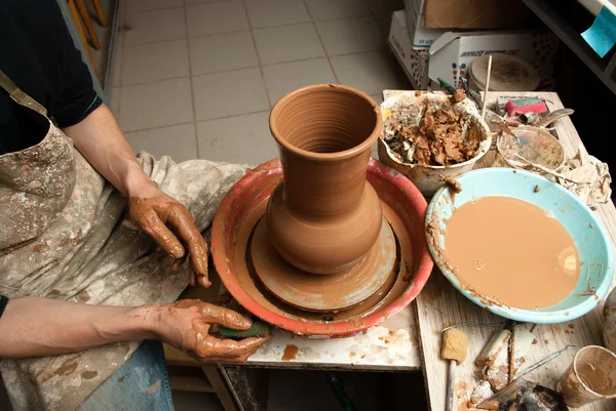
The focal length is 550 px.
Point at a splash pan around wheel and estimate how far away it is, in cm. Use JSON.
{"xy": [320, 321], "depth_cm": 83.9}
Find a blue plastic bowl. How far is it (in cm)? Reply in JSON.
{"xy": [549, 203], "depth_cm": 94.7}
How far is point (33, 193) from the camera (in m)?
0.887
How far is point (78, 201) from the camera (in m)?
0.953
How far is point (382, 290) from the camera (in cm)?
89.0
